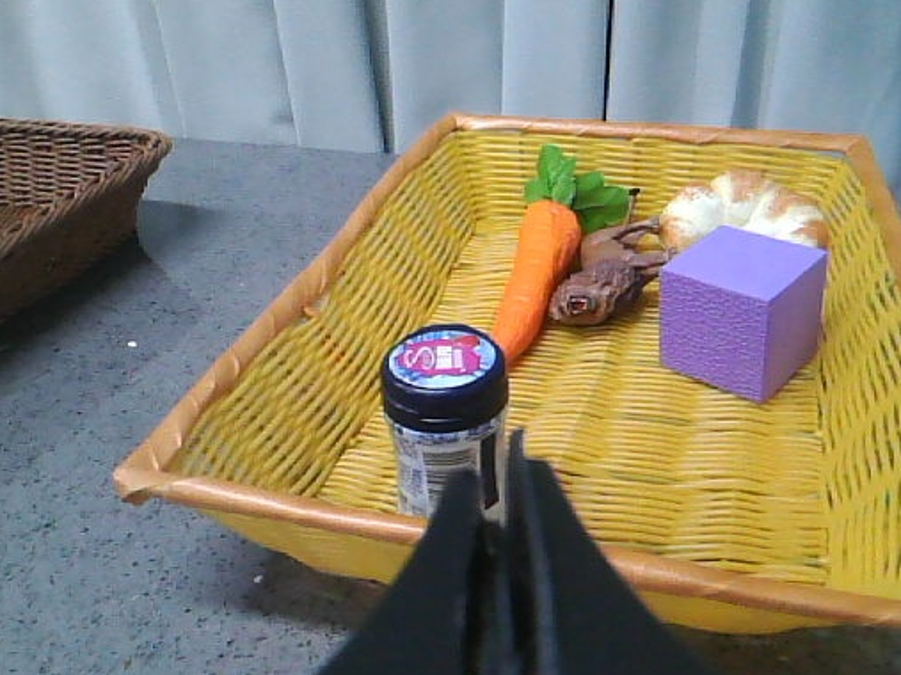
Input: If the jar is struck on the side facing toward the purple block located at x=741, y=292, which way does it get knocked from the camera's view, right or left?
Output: Left.
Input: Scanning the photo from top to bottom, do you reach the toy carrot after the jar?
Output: No.
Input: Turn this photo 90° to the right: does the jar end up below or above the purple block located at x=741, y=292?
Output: Above.
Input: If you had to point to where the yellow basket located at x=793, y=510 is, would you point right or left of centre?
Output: Right.
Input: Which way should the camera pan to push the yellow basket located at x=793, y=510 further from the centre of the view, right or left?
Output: Left.
